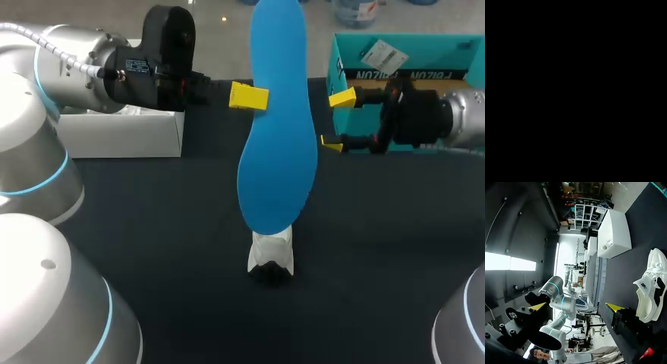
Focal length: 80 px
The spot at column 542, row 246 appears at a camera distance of 4.44 meters.
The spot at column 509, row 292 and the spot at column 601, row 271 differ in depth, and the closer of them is the spot at column 601, row 271.
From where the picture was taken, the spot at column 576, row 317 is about 2.04 meters away.
